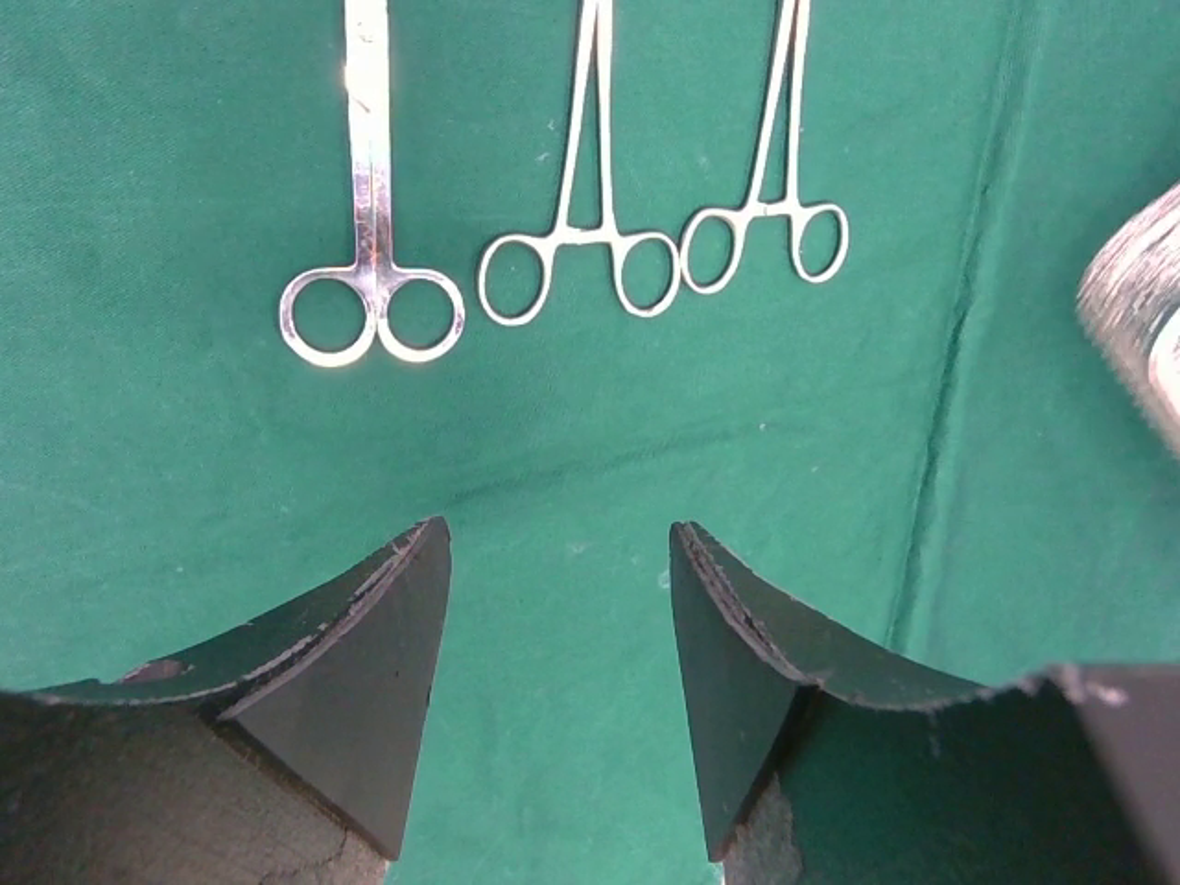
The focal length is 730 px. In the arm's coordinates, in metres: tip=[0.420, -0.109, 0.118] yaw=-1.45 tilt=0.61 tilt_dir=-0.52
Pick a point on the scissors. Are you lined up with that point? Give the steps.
Scissors: pixel (375, 275)
Where the gripper would land, going straight down: (455, 390)
Gap right in the picture ≈ -0.021 m
Gap up in the picture ≈ 0.038 m
Picture right, in the arm's axes = (cos(yaw), sin(yaw)) = (cos(-1.45), sin(-1.45)) = (0.121, -0.993)
Picture up, in the arm's axes = (-sin(yaw), cos(yaw)) = (0.993, 0.121)
Move = gap right * picture right + gap up * picture up = -0.021 * (0.121, -0.993) + 0.038 * (0.993, 0.121) = (0.035, 0.025) m
Target = tip + move = (0.420, -0.109) + (0.035, 0.025) = (0.455, -0.084) m
Length of the move = sqrt(0.035^2 + 0.025^2) = 0.043 m
Lined up (within 0.02 m)? 0.043 >= 0.02, so no
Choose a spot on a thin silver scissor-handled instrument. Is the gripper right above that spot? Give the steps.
Thin silver scissor-handled instrument: pixel (596, 32)
Where the gripper would land, going straight down: (455, 390)
Gap right in the picture ≈ 0.047 m
Gap up in the picture ≈ 0.104 m
Picture right, in the arm's axes = (cos(yaw), sin(yaw)) = (cos(-1.45), sin(-1.45)) = (0.121, -0.993)
Picture up, in the arm's axes = (-sin(yaw), cos(yaw)) = (0.993, 0.121)
Move = gap right * picture right + gap up * picture up = 0.047 * (0.121, -0.993) + 0.104 * (0.993, 0.121) = (0.109, -0.034) m
Target = tip + move = (0.420, -0.109) + (0.109, -0.034) = (0.529, -0.143) m
Length of the move = sqrt(0.109^2 + (-0.034)^2) = 0.114 m
Lined up (within 0.02 m)? 0.114 >= 0.02, so no
